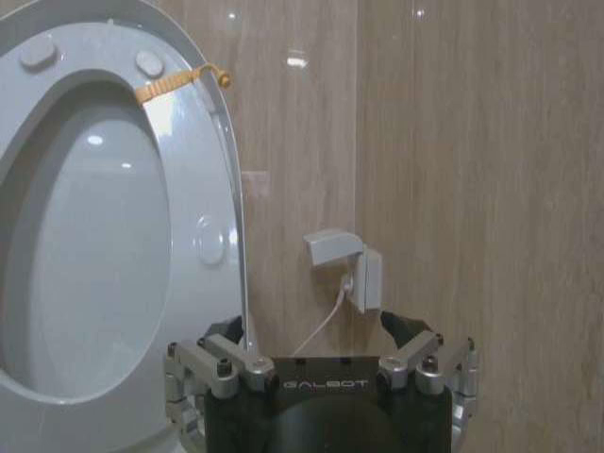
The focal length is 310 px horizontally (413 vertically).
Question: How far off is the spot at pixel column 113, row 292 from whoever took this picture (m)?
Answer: Approximately 0.40 meters.

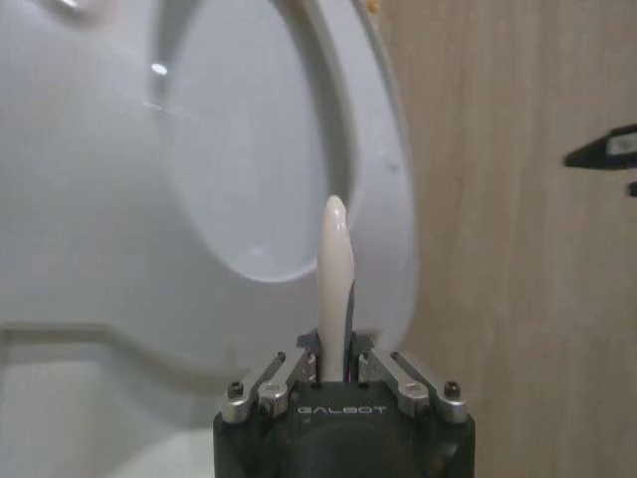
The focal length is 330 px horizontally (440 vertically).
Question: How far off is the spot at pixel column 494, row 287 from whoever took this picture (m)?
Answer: Approximately 0.66 meters.

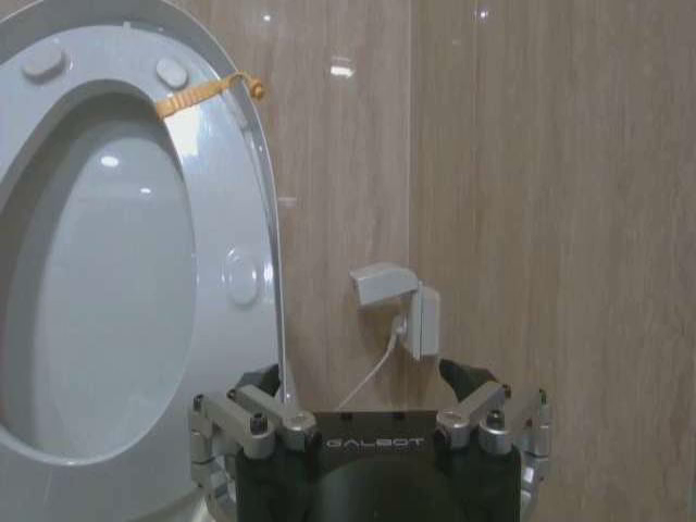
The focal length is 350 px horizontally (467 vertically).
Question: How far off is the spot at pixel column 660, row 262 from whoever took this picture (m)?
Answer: Approximately 0.29 meters.

